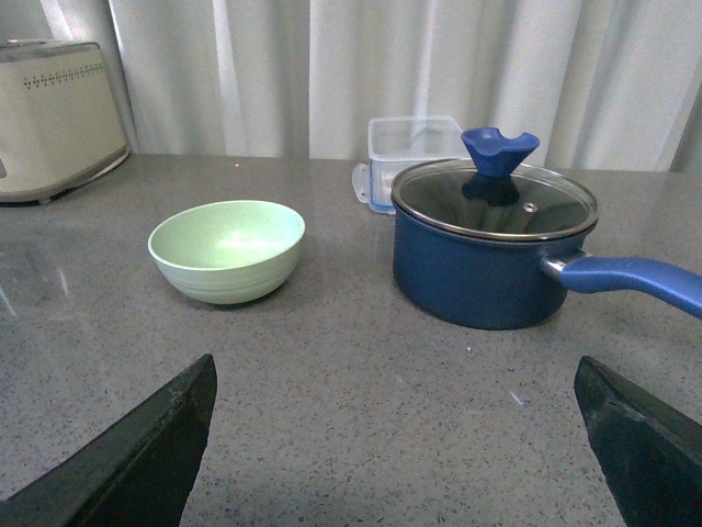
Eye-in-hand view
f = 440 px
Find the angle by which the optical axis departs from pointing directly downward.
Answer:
Roughly 60 degrees.
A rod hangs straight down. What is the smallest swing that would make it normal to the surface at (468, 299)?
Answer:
Roughly 85 degrees.
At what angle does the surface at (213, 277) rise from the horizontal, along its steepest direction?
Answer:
Roughly 82 degrees.
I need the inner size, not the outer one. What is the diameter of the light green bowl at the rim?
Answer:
Roughly 11.8 cm.
